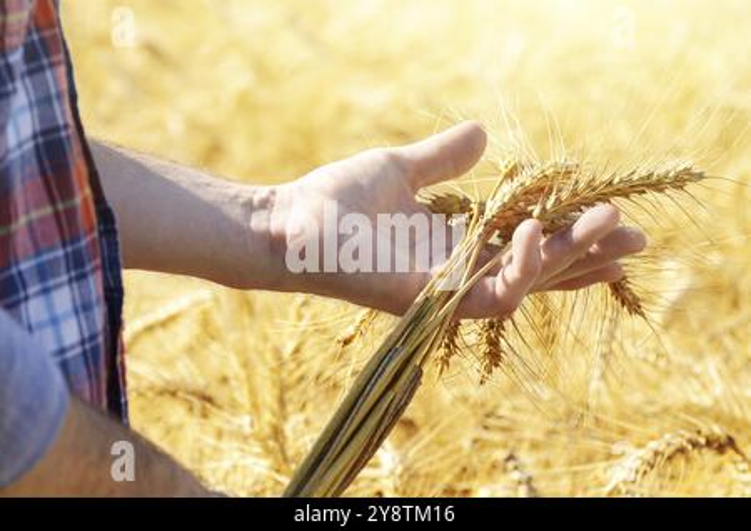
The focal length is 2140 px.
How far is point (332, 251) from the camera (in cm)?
115.8
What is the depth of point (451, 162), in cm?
120.5
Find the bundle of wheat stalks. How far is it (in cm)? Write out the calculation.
Position in the image: (446, 294)
Opposite edges: (286, 495), (670, 164)
Apparent size = √((670 − 286)² + (495 − 164)²) = 507 px
Real size ≈ 25.5 cm
Depth = focal length × real size ÷ apparent size = 2140 × 25.5 ÷ 507 = 107.6 cm
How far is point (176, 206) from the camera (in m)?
1.177
